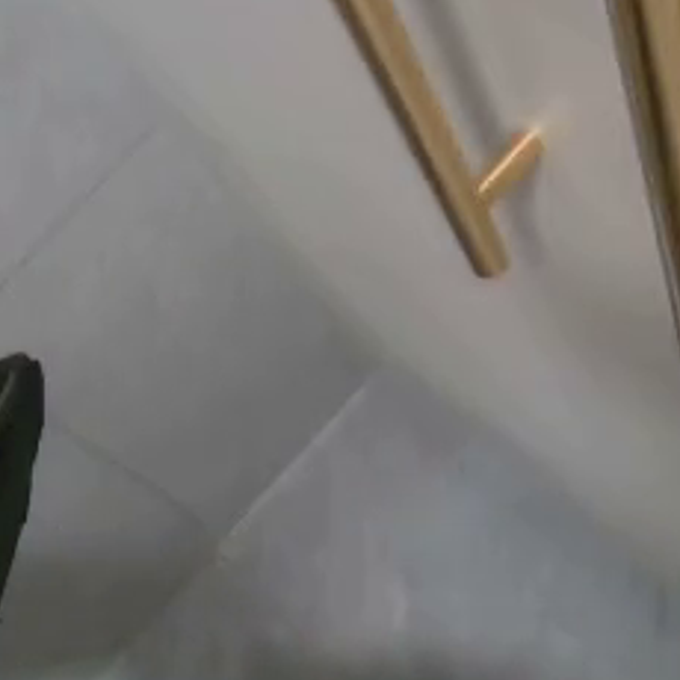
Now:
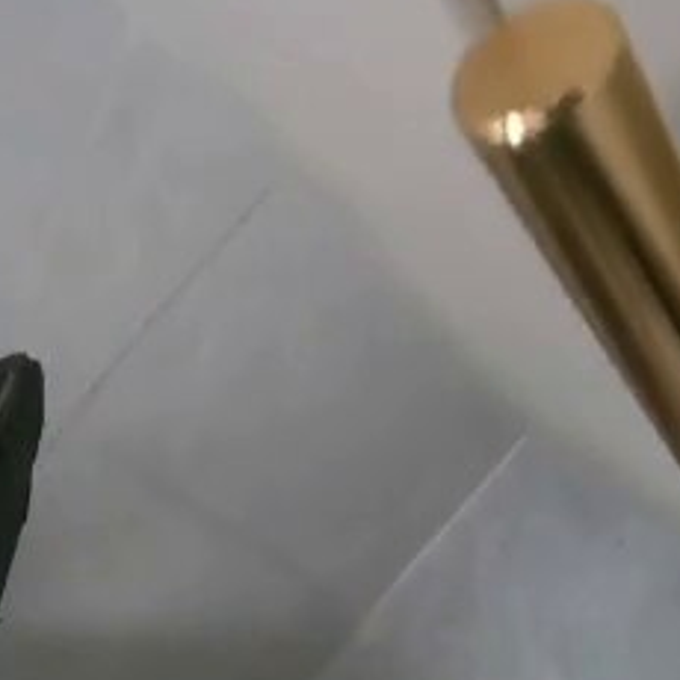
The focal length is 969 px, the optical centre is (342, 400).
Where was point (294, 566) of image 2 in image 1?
[161, 491]
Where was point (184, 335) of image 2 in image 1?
[63, 271]
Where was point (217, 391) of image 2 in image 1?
[92, 325]
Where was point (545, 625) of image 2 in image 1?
[392, 545]
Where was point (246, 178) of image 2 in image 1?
[127, 124]
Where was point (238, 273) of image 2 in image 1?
[116, 214]
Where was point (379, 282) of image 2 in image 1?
[249, 226]
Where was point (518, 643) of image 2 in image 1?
[367, 561]
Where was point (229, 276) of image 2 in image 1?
[107, 216]
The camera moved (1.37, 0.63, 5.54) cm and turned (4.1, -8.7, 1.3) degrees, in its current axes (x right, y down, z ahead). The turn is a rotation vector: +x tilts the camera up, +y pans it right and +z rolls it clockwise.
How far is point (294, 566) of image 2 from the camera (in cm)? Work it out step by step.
Match in image 1: (161, 491)
Lens distortion: small
Without the rotation = (161, 491) rotated by (-4.1, 8.7, -1.3) degrees = (312, 562)
Shift in x = 312 - 294 = 18 px
Pixels from centre = 312 - 342 = -30 px
Depth = (focal length * move right - pixels from centre * move ahead) / shift = (969 * 1.37 - (-30) * 5.54) / 18 = (1327.53 - (-166.2)) / 18 = 1493.73 / 18 = 83.0 cm
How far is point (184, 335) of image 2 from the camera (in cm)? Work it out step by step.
Match in image 1: (63, 271)
Lens distortion: small
Without the rotation = (63, 271) rotated by (-4.1, 8.7, -1.3) degrees = (216, 349)
Shift in x = 216 - 184 = 32 px
Pixels from centre = 216 - 342 = -126 px
Depth = (focal length * move right - pixels from centre * move ahead) / shift = (969 * 1.37 - (-126) * 5.54) / 32 = (1327.53 - (-698.04)) / 32 = 2025.57 / 32 = 63.3 cm
